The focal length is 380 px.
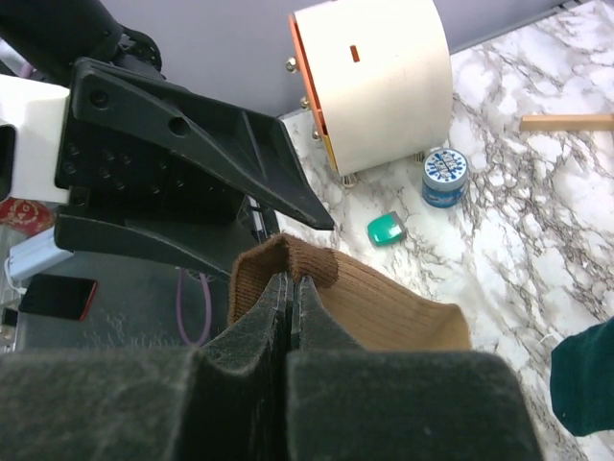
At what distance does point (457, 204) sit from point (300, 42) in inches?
13.15

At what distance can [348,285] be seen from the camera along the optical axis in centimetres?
17.4

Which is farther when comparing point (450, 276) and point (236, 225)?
point (450, 276)

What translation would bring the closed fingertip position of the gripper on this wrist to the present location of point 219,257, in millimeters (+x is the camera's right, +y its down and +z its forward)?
(-40, -7, 42)

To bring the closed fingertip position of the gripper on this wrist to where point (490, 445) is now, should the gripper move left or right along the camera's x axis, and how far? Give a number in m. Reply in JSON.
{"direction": "right", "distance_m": 0.019}

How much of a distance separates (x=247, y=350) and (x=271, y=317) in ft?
0.07

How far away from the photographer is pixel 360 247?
1.972 ft

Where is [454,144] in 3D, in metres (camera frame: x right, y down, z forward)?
(0.247, -0.152, 0.640)

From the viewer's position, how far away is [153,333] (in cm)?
61.7

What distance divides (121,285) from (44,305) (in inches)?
6.35

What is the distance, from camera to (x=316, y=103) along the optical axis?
1.540 ft

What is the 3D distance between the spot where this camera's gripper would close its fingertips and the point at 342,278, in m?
0.03

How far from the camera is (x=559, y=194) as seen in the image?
0.56 meters

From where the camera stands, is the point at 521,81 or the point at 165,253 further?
the point at 521,81

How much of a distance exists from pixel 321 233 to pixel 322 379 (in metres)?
0.60

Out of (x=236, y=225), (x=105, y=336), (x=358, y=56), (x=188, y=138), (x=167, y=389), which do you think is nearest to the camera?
(x=167, y=389)

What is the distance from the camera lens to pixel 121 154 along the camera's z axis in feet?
0.60

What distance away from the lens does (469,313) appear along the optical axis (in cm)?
51.8

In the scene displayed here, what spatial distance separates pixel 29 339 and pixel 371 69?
2.419 feet

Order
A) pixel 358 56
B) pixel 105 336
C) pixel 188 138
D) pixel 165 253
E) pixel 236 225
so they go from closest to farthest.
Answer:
pixel 188 138 < pixel 165 253 < pixel 236 225 < pixel 358 56 < pixel 105 336

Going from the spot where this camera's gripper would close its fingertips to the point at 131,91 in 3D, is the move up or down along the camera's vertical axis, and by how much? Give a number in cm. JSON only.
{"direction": "up", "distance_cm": 7.8}

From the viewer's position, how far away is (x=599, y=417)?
0.869ft

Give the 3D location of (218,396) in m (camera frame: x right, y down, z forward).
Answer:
(-0.010, 0.018, 0.042)

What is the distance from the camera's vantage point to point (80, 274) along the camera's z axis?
28.00 inches

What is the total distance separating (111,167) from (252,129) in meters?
0.07

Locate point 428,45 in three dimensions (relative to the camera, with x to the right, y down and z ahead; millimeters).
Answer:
(141, -223, 443)

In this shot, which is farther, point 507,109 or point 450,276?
point 507,109
